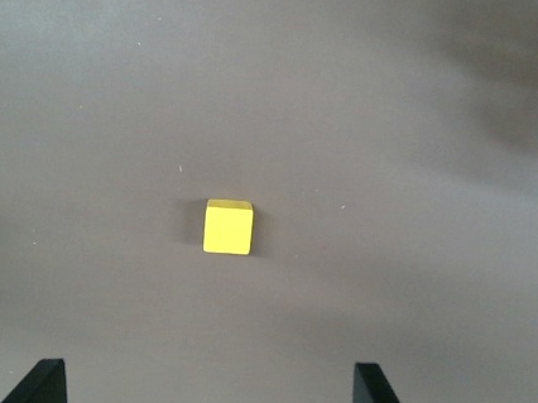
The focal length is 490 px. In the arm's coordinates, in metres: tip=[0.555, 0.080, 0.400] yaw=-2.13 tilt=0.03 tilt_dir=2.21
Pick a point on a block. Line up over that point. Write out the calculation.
Block: at (230, 225)
Where the gripper would land: (237, 197)
Offset right in the image: about -0.007 m
Offset up in the image: about -0.023 m
Image right, in the arm's axes = (cos(yaw), sin(yaw)) = (cos(-2.13), sin(-2.13)) = (-0.531, -0.848)
Image up, in the arm's axes = (-sin(yaw), cos(yaw)) = (0.848, -0.531)
Move = offset right * image right + offset up * image up = -0.007 * (-0.531, -0.848) + (-0.023) * (0.848, -0.531) = (-0.016, 0.018) m
Goal = tip + move = (0.555, 0.080) + (-0.016, 0.018) = (0.539, 0.098) m
Length of the move = sqrt((-0.016)^2 + 0.018^2) = 0.024 m
Lined up before moving (within 0.02 m)? 0.024 >= 0.02, so no
